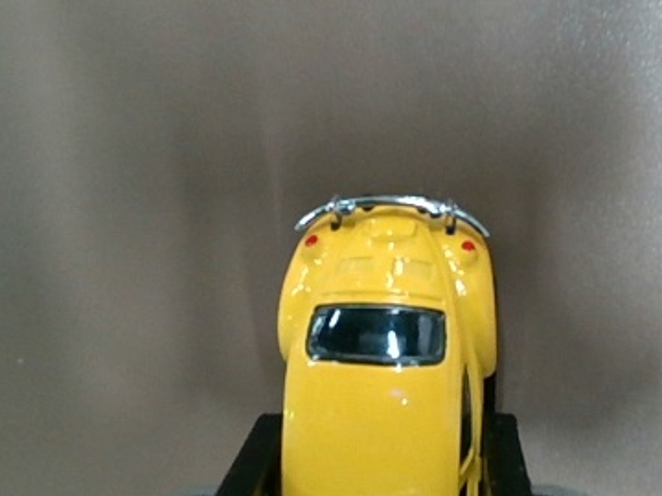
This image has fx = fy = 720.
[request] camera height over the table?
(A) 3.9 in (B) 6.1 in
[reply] (B)
